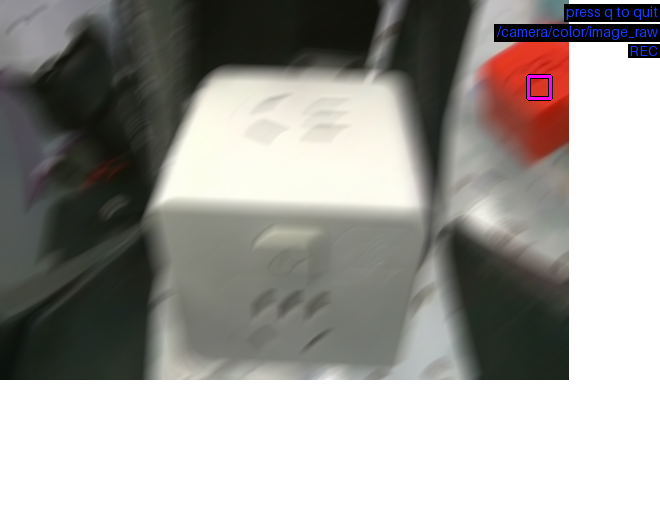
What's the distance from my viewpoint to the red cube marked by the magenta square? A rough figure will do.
roughly 332 mm

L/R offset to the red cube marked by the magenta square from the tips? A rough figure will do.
right 155 mm

